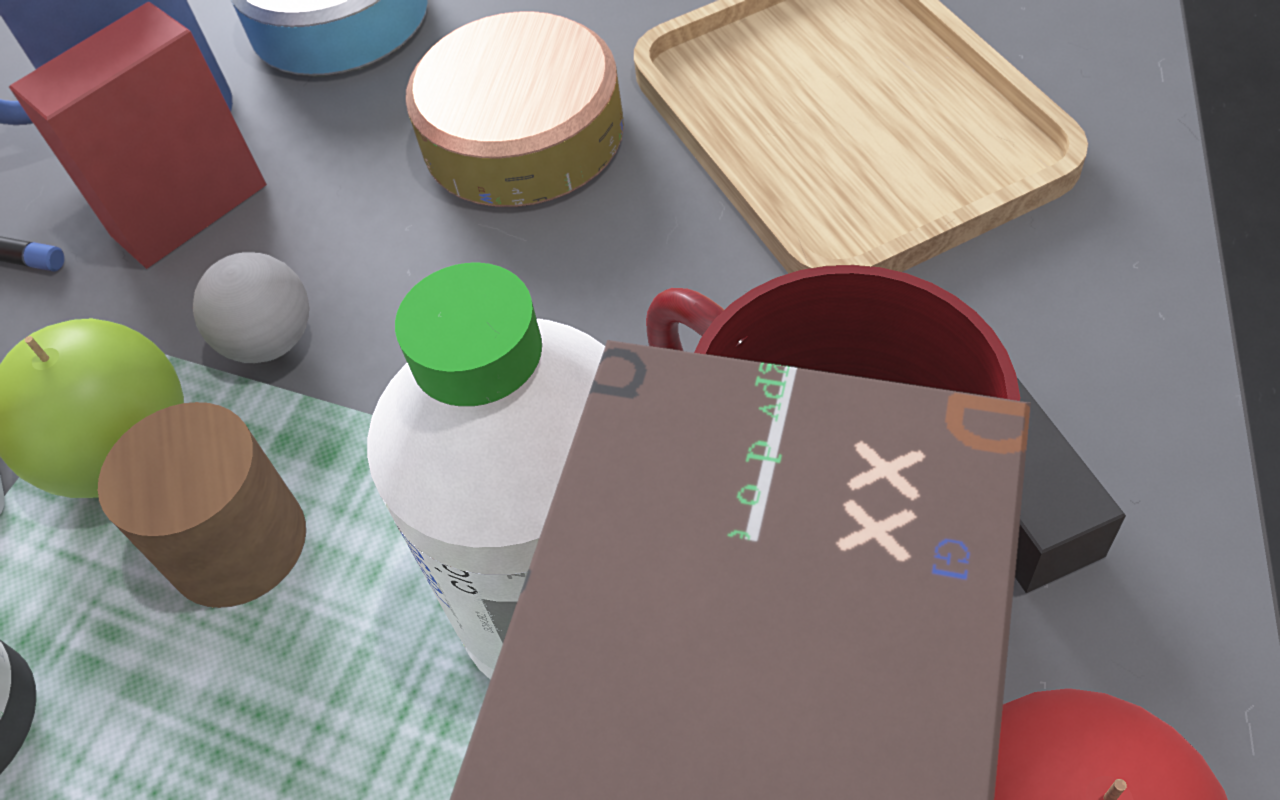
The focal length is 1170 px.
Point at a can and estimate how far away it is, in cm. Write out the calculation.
Pixel: (516, 109)
Edges: (412, 124), (619, 94)
Span in pixels = √((619 - 412)² + (124 - 94)²) = 209 px
Real span ≈ 8.1 cm
Depth = focal length × real span / span in pixels = 1170 × 8.1 / 209 = 45.3 cm
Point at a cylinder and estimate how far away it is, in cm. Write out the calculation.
Pixel: (203, 504)
Edges: (133, 425), (281, 580)
Span in pixels = √((281 - 133)² + (580 - 425)²) = 214 px
Real span ≈ 6.7 cm
Depth = focal length × real span / span in pixels = 1170 × 6.7 / 214 = 36.6 cm
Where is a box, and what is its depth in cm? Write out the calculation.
Pixel: (142, 132)
Edges: (86, 39), (211, 223)
Span in pixels = √((211 - 86)² + (223 - 39)²) = 222 px
Real span ≈ 8.3 cm
Depth = focal length × real span / span in pixels = 1170 × 8.3 / 222 = 43.7 cm
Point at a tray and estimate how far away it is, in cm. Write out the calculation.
Pixel: (857, 125)
Edges: (678, 137), (1085, 137)
Span in pixels = 1085 - 678 = 407 px
Real span ≈ 15.7 cm
Depth = focal length × real span / span in pixels = 1170 × 15.7 / 407 = 45.1 cm
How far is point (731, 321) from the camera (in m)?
0.310
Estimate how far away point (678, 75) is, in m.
0.502
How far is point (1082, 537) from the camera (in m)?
0.337
